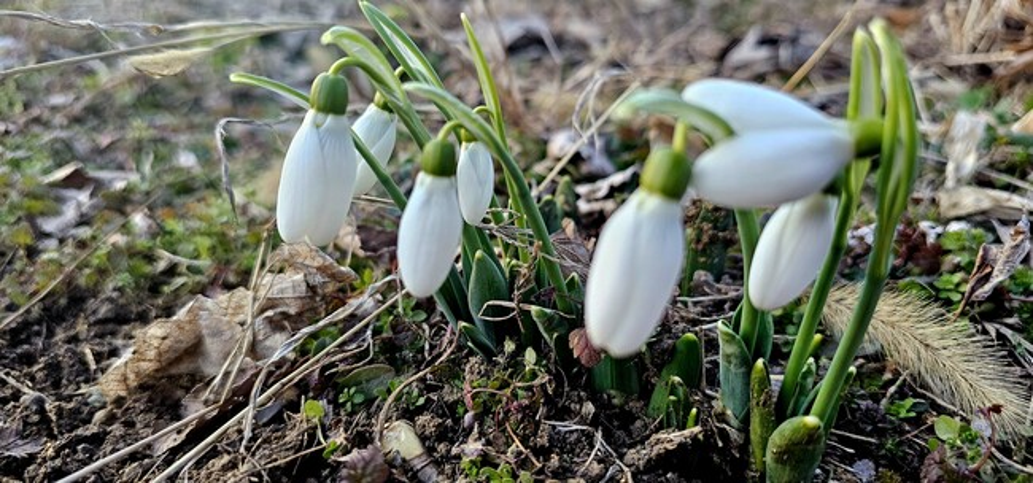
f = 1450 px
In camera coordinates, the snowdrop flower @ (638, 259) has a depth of 176 mm.
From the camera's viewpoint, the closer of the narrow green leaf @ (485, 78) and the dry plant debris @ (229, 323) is the narrow green leaf.
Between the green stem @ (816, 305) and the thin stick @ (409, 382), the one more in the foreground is the green stem.
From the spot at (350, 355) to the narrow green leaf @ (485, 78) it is 60 mm.
